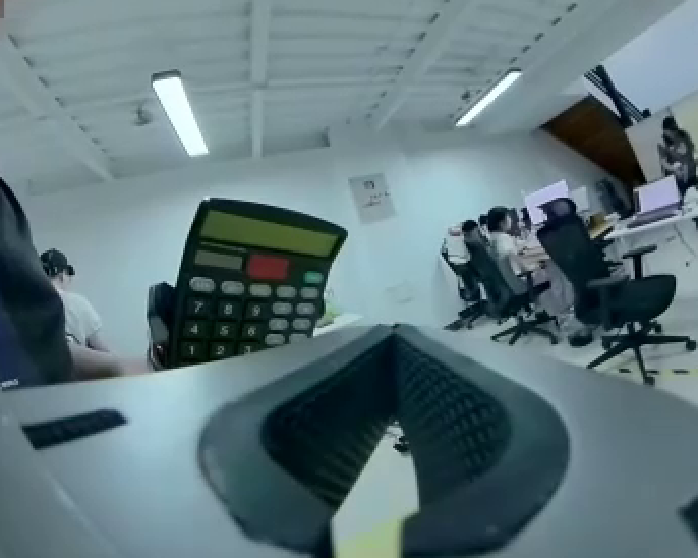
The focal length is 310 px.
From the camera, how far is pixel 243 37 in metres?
1.756

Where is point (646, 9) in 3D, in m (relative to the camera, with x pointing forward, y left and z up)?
(1.458, -3.084, 2.541)

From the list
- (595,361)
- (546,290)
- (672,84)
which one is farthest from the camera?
(672,84)

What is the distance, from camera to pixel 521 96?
342.4cm

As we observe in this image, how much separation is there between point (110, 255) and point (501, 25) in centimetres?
480.9

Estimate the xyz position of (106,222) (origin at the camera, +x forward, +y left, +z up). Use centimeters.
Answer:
(308.2, 275.1, 45.3)

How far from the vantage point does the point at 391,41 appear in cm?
214.3

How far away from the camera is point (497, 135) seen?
13.981 feet

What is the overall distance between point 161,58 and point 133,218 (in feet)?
6.478

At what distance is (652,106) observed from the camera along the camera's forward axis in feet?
12.192

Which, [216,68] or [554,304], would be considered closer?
[216,68]

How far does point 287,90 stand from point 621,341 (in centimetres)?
342.2

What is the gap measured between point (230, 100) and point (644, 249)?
355.6 cm

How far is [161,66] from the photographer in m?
1.817

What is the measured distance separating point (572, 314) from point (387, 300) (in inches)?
80.92

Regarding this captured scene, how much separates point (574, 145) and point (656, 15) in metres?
3.376

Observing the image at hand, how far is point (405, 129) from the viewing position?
12.672ft

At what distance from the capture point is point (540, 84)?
3.081m

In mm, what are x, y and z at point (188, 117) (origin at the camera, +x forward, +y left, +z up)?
(1970, 1239, 1114)

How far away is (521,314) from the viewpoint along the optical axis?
9.032ft

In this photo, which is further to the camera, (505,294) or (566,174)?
(566,174)

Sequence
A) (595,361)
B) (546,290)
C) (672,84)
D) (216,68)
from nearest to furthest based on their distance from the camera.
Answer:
(595,361)
(216,68)
(546,290)
(672,84)

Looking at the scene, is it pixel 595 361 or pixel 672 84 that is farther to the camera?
pixel 672 84
